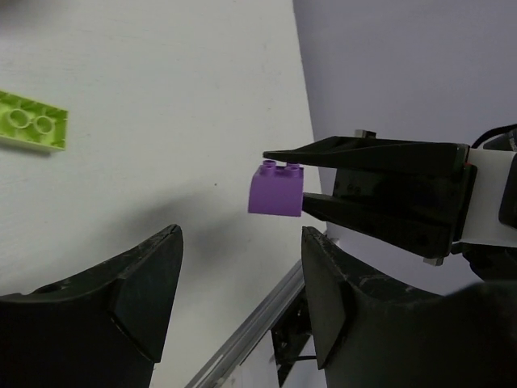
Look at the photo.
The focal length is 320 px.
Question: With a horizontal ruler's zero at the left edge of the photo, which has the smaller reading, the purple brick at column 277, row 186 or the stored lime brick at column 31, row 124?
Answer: the stored lime brick

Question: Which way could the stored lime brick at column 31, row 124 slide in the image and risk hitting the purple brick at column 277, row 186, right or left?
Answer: right

